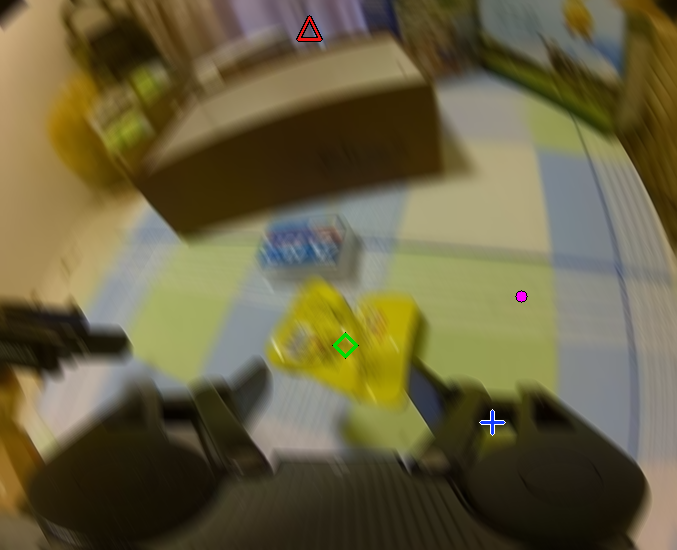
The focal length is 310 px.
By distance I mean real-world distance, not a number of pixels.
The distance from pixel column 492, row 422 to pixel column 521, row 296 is 17.8 centimetres.
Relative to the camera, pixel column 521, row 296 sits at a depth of 22.4 centimetres.
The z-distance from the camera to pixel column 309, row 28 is 106.2 centimetres.
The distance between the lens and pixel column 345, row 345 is 22.9 centimetres.
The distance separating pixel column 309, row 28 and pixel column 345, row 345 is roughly 150.3 centimetres.
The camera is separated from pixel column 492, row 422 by 8.2 centimetres.
